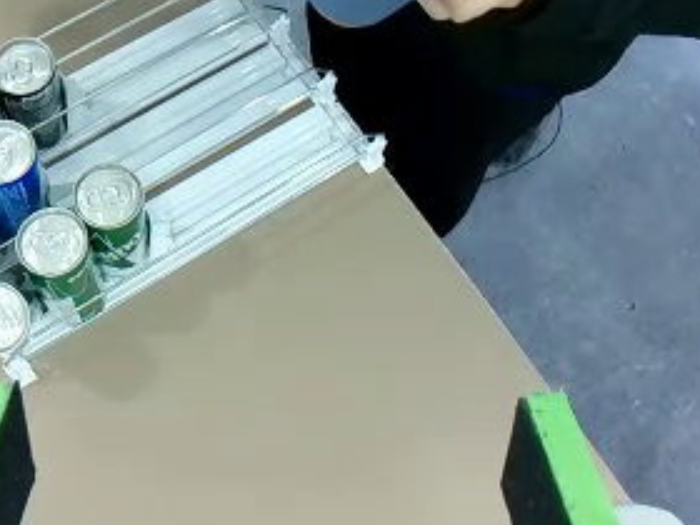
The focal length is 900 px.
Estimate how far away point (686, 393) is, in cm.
167.1
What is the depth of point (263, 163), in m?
0.805
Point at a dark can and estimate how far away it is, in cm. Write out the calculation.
Pixel: (31, 86)
Endpoints: (2, 105), (62, 81)
Size in the image = √((62 - 2)² + (105 - 81)²) = 65 px
Actual size ≈ 5.2 cm
Distance = focal length × actual size / size in the image = 900 × 5.2 / 65 = 72.0 cm
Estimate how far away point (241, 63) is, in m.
0.846
